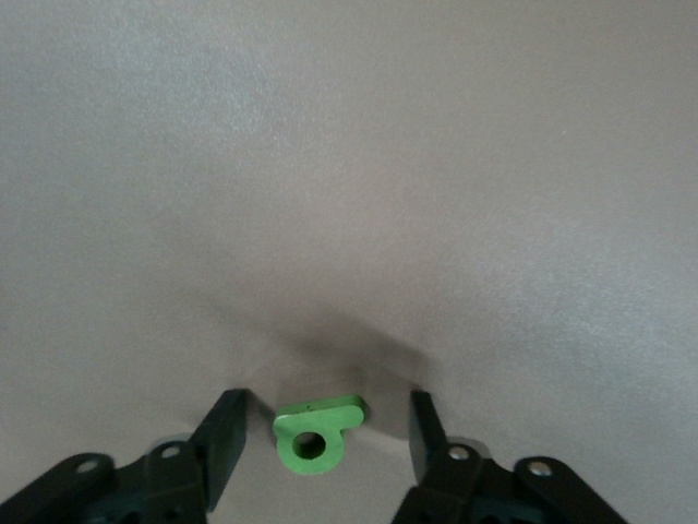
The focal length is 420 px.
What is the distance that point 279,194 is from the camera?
5.67 inches

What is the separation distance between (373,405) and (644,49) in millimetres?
150

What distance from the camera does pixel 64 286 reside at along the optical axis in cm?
15.0

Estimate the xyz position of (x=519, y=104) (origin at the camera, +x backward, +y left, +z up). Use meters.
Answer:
(-0.139, -0.055, 0.054)

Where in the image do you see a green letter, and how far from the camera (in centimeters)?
(316, 435), 15.7 centimeters

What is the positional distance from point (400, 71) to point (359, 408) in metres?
0.115

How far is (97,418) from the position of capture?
0.513 feet

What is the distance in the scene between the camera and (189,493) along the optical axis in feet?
0.294

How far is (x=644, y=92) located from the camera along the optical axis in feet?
0.451

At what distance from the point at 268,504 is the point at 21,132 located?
0.159 meters

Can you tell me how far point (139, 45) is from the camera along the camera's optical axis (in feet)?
0.453

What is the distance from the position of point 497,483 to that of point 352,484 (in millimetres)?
68

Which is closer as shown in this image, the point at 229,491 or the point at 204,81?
the point at 204,81

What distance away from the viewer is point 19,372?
0.506 feet

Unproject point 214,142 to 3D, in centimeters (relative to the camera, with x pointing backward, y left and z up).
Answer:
(-14.2, 4.7, 4.2)

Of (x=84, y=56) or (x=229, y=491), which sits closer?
(x=84, y=56)

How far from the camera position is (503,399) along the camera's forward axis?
6.01 inches
